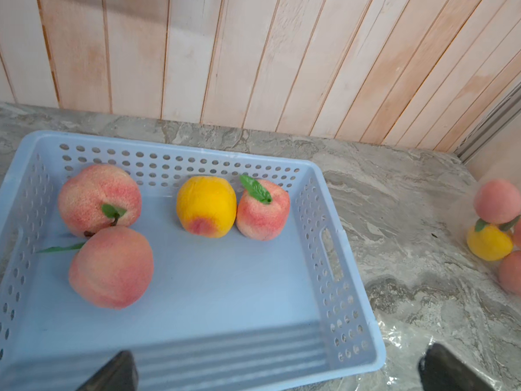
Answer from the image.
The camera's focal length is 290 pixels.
Along the tool's pointing axis, how far past the tip is the pink peach at (x=260, y=218)? [mm] Answer in a sentence.
The axial distance from the jaws to the pink peach at (x=260, y=218) is 245 mm.
In this wrist-cam shot, is the yellow fruit at (x=205, y=205) on the left or the right side of the fingers? Answer in a sentence.
To bring the tool in line with the yellow fruit at (x=205, y=205), nudge it left.
Are my fingertips within 300 mm of the orange-red peach at (x=110, y=271)? Yes or no?
yes
which way to nudge the arm for the basket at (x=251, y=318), left or right
Answer in a sentence.
Horizontally, the basket is offset from the gripper to the left.
How far past the fingertips, in the pointing direction, is the yellow fruit at (x=205, y=205)? [mm] Answer in a sentence.
Only counting the approach direction, the yellow fruit at (x=205, y=205) is forward of the fingertip plane by 233 mm.
How far is the basket from where the picture was taken? [mm] Answer in a sentence.
From the lens, the basket is about 341 mm away.
